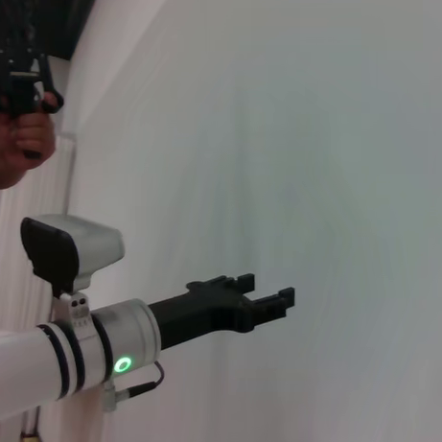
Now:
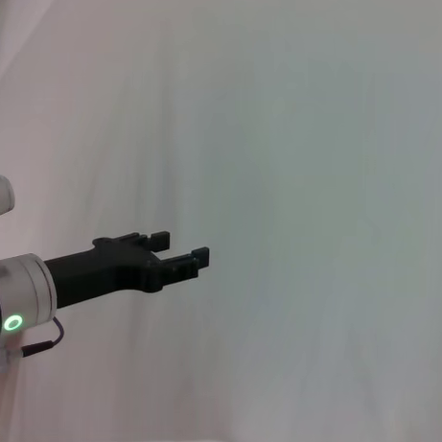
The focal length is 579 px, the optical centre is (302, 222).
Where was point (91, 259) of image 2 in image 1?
[188, 301]
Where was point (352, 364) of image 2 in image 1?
[438, 402]
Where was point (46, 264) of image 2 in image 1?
[150, 307]
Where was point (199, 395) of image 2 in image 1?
[282, 433]
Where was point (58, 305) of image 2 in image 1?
[162, 346]
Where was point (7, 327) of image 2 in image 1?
[117, 369]
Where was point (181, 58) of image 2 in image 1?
[252, 103]
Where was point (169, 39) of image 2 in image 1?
[240, 87]
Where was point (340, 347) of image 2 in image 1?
[425, 384]
